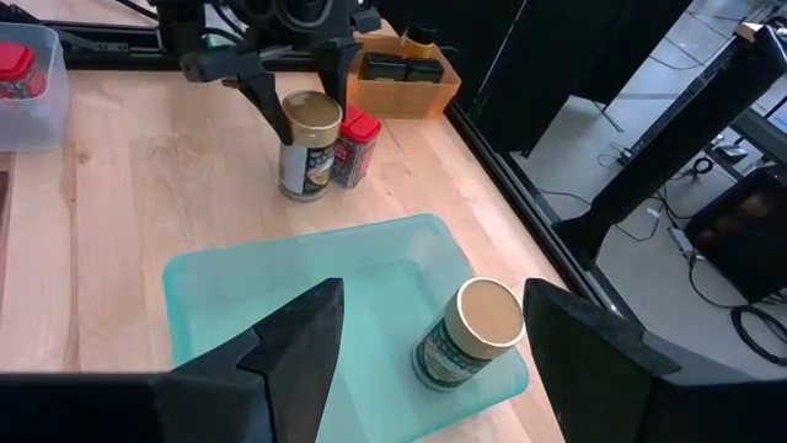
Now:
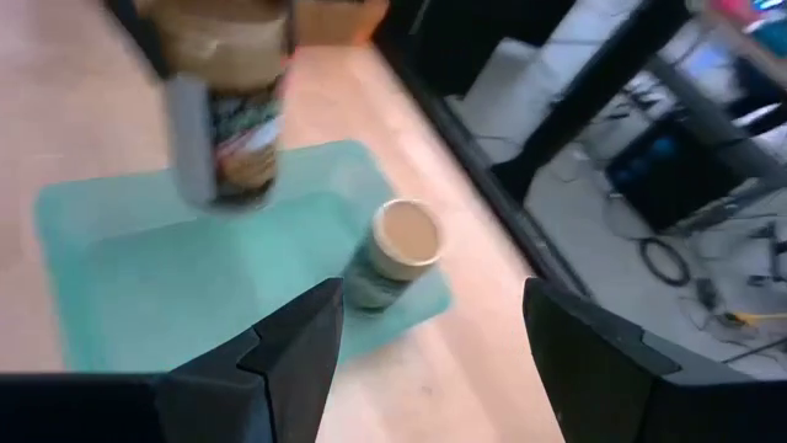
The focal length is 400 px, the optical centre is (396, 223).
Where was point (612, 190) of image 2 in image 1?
[695, 251]
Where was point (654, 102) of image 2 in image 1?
[742, 157]
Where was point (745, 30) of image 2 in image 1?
out of view
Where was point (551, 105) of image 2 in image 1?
[621, 160]
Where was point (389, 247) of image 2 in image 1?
[466, 325]
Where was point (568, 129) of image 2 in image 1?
[644, 186]
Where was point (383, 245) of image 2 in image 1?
[460, 322]
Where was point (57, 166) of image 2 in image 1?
[175, 233]
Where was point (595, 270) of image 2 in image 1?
[678, 339]
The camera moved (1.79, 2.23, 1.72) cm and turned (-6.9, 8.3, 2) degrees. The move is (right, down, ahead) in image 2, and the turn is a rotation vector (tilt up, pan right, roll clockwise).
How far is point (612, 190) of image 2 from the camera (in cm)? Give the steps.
In image 1: (695, 251)
Lens distortion: small
Corrected for the turn = (695, 251) rotated by (6.9, -8.3, -2) degrees = (613, 194)
Disparity in y = 194 − 190 = 4 px, too small to triangulate
Depth by eye ≈ 224.4 cm
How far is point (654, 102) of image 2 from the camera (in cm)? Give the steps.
In image 1: (742, 157)
Lens distortion: small
Corrected for the turn = (742, 157) rotated by (6.9, -8.3, -2) degrees = (656, 106)
Disparity in y = 106 − 102 = 4 px, too small to triangulate
Depth by eye ≈ 257.0 cm
